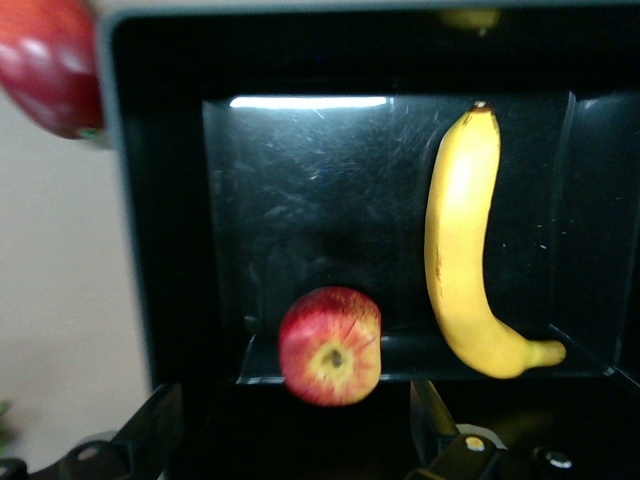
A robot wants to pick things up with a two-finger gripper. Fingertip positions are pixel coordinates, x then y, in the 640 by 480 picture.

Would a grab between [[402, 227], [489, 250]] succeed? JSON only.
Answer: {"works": true}

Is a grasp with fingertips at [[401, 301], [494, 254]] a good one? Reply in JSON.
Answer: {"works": true}

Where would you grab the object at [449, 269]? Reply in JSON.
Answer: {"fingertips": [[405, 288], [490, 252]]}

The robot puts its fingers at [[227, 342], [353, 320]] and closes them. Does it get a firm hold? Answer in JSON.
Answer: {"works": false, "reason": "finger_hits_object"}

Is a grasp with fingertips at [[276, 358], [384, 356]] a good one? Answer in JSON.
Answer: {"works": true}

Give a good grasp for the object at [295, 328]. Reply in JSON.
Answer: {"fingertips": [[264, 337], [392, 339]]}

